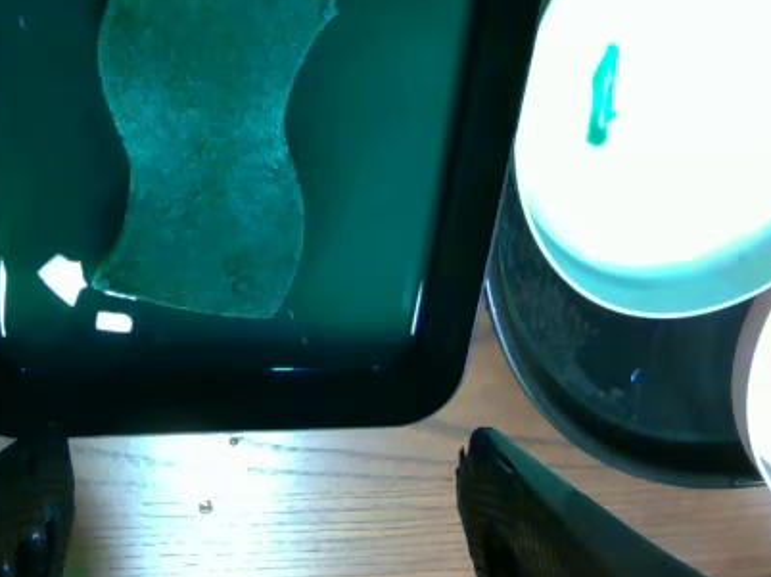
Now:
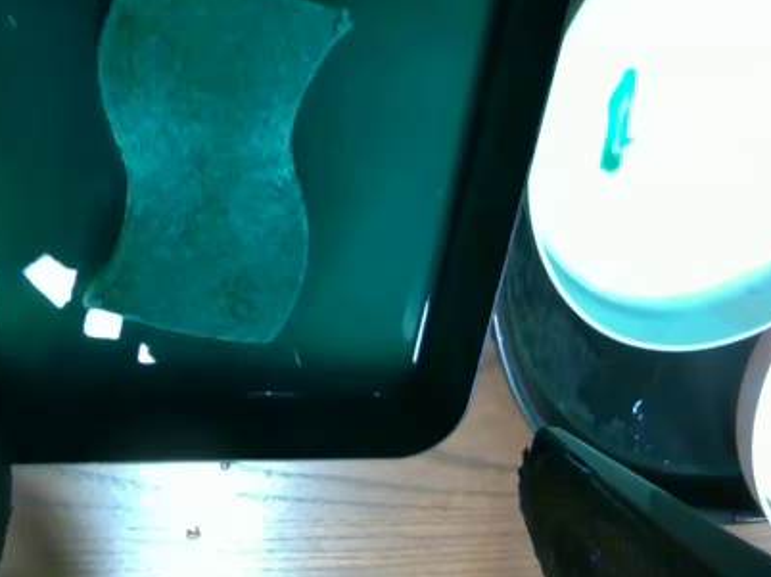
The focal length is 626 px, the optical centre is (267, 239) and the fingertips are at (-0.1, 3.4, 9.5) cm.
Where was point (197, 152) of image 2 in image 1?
[195, 137]
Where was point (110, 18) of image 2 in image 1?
[107, 13]
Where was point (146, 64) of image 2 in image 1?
[143, 55]
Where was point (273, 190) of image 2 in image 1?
[268, 172]
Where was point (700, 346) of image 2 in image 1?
[693, 312]
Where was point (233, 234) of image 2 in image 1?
[231, 215]
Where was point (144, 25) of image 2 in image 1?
[140, 19]
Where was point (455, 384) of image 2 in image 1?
[450, 356]
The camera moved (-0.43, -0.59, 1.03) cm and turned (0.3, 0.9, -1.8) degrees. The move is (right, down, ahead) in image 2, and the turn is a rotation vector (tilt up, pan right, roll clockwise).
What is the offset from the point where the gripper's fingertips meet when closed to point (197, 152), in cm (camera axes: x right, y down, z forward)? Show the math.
Match in image 1: (195, 137)
Lens distortion: small
Corrected for the turn = (195, 137) rotated by (-0.3, -0.9, 1.8) degrees = (188, 138)
Parallax in y = 138 − 152 = -14 px
Pixels from centre = 138 − 239 = -101 px
Depth = (focal length × move down − pixels from centre × move ahead) / parallax = (626 × (-0.59) − (-101) × 1.03) / (-14) = (-369.34 − (-104.03)) / (-14) = -265.31 / (-14) = 19.0 cm
Right of the camera = (x − centre x) × depth / focal length = (197 − 267) × 19.0 / 626 = -2.1 cm
Down from the camera = (y − centre y) × depth / focal length = (152 − 239) × 19.0 / 626 = -2.6 cm
From the fingertips = (right, down, depth) − fingertips = (-2.1, -2.6, 19.0) − (-0.1, 3.4, 9.5) = (-2.0, -6.0, 9.5) cm
Would closing now pinch that exact spot? no
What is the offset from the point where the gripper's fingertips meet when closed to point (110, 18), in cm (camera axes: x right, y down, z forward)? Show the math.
Match in image 1: (107, 13)
Lens distortion: small
Corrected for the turn = (107, 13) rotated by (-0.3, -0.9, 1.8) degrees = (104, 11)
Parallax in y = 11 − 18 = -7 px, too small to triangulate
Estimated depth ≈ 17.6 cm
Right of the camera = (x − centre x) × depth / focal length = (110 − 267) × 17.6 / 626 = -4.4 cm
Down from the camera = (y − centre y) × depth / focal length = (18 − 239) × 17.6 / 626 = -6.2 cm
From the fingertips = (right, down, depth) − fingertips = (-4.4, -6.2, 17.6) − (-0.1, 3.4, 9.5) = (-4.3, -9.6, 8.1) cm
Would closing now pinch that exact spot? no
